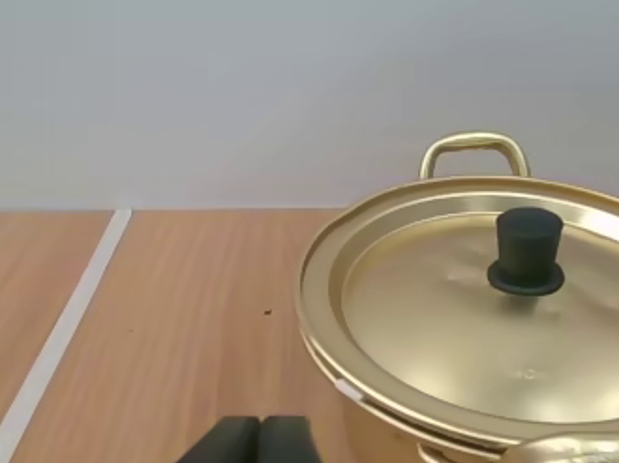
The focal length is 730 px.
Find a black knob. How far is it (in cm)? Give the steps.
Location: (526, 270)
Edge pixels: (526, 207), (526, 295)
Size in the image = 295 - 207 = 88 px
Physical size ~ 3.2 cm
Distance from the camera = focal length * physical size / size in the image = 730 * 3.2 / 88 = 26.5 cm
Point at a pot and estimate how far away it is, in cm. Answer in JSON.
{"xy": [539, 349], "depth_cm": 24.0}
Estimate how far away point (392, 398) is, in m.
0.23
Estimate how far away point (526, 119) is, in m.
0.45
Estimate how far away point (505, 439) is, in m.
0.21
